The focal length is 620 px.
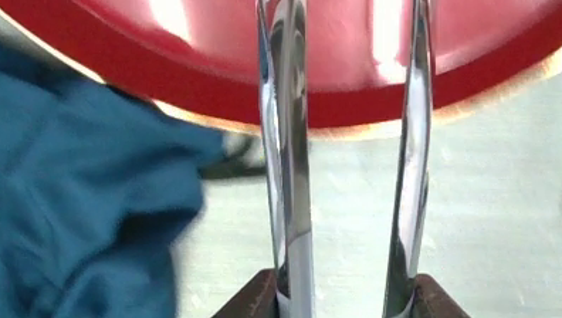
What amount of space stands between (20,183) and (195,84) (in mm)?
100

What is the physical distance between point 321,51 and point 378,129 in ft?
0.137

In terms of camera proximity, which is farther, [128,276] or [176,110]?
[128,276]

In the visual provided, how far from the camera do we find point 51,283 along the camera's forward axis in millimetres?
349

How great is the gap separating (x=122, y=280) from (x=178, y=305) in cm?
6.7

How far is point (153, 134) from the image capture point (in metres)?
0.279

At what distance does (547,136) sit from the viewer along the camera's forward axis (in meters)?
0.271

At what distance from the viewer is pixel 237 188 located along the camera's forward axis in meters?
0.323

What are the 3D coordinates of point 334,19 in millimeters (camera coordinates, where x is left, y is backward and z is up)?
(-23, -257, 57)

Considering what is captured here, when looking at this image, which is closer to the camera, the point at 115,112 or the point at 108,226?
the point at 115,112

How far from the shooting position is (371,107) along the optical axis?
0.853ft

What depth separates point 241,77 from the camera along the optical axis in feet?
0.902

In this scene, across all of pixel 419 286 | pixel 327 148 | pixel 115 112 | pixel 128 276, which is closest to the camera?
pixel 419 286

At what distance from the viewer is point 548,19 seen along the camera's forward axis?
23.2 centimetres

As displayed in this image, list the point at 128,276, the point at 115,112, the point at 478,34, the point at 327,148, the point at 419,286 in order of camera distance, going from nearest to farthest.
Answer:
the point at 419,286, the point at 478,34, the point at 115,112, the point at 327,148, the point at 128,276

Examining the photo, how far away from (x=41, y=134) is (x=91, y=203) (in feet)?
0.135

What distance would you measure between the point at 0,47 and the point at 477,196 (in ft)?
0.753

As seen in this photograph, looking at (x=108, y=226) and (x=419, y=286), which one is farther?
(x=108, y=226)

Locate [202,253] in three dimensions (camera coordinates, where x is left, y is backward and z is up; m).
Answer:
(0.044, -0.357, -0.055)

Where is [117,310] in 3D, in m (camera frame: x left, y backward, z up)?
(0.094, -0.366, -0.089)

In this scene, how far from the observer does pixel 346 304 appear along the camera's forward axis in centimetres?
36.2

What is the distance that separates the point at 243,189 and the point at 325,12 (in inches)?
4.25

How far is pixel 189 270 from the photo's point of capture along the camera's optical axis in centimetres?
36.6
